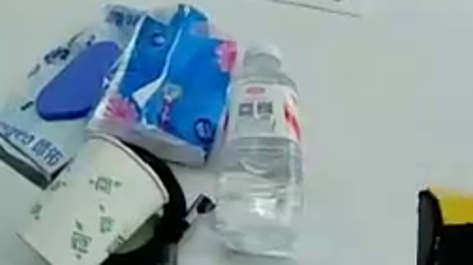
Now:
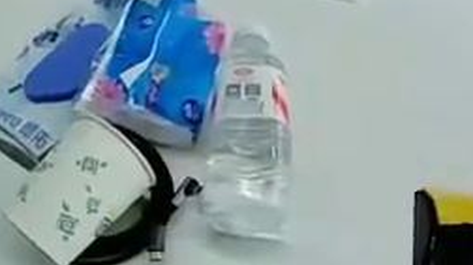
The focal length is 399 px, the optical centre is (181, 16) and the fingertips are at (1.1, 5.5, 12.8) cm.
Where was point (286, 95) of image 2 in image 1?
[298, 114]
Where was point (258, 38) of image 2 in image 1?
[269, 57]
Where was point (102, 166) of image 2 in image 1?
[115, 185]
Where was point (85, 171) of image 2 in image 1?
[99, 191]
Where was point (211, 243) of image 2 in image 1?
[223, 260]
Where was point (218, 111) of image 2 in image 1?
[231, 130]
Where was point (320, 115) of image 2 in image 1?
[330, 131]
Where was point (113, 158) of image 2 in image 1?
[126, 177]
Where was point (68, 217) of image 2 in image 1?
[81, 235]
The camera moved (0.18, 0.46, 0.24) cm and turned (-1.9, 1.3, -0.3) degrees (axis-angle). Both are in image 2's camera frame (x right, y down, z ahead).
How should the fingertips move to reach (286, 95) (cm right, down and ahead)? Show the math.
Same point in image 1: (298, 114)
Lens distortion: small
With the camera's turn undone = (298, 114) rotated by (1.9, -1.3, 0.3) degrees = (287, 100)
Shift in y = 100 - 95 = 5 px, too small to triangulate
Depth ≈ 28.2 cm
Right of the camera ≈ 7.7 cm
Down from the camera ≈ 5.8 cm
Offset = (right, down, depth) - fingertips = (7.7, 5.8, 28.2) - (1.1, 5.5, 12.8) = (6.6, 0.3, 15.4) cm
Between the fingers? no
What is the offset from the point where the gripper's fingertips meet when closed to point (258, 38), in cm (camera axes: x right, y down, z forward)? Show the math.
Same point in image 1: (269, 57)
Lens distortion: small
With the camera's turn undone = (269, 57) rotated by (1.9, -1.3, 0.3) degrees = (259, 44)
Shift in y = 44 - 38 = 6 px, too small to triangulate
Depth ≈ 33.6 cm
Right of the camera = (x - centre x) * depth / focal length = (258 - 181) * 33.6 / 399 = 6.5 cm
Down from the camera = (y - centre y) * depth / focal length = (38 - 16) * 33.6 / 399 = 1.9 cm
Offset = (right, down, depth) - fingertips = (6.5, 1.9, 33.6) - (1.1, 5.5, 12.8) = (5.4, -3.6, 20.8) cm
Between the fingers? no
